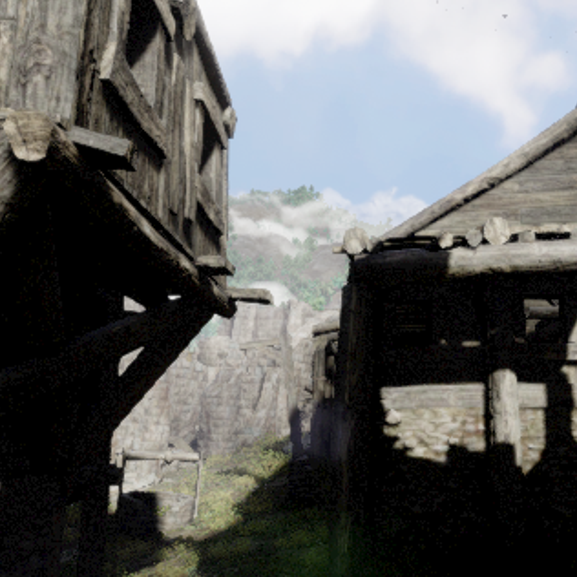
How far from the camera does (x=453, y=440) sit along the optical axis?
33.9ft

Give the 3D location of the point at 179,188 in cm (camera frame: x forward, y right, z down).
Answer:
(642, -115, -104)

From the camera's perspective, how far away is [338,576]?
802 cm

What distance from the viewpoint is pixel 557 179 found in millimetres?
11280

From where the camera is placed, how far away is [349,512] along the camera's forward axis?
8.28 m

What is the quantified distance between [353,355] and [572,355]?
171 inches

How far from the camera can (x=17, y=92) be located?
12.4ft

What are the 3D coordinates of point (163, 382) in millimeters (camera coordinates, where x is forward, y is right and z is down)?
(23567, -5018, 3897)

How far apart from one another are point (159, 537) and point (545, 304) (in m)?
17.9

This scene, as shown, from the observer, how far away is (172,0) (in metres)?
6.14

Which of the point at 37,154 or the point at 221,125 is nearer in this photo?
the point at 37,154

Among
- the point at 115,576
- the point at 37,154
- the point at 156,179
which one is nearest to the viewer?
the point at 37,154

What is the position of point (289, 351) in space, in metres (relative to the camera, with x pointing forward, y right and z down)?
(16.89, 0.06, 1.90)

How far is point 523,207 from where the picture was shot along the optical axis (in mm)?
11345

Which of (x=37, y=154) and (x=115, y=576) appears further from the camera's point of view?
(x=115, y=576)

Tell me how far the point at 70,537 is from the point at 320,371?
31.2 ft

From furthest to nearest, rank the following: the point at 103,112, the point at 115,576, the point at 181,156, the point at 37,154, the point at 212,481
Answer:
the point at 212,481 → the point at 115,576 → the point at 181,156 → the point at 103,112 → the point at 37,154

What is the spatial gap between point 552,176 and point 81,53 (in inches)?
384

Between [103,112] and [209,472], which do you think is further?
[209,472]

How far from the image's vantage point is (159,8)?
18.3 feet

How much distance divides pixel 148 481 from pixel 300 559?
11.2 m

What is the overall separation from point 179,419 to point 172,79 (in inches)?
1098

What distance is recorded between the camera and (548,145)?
11.2m
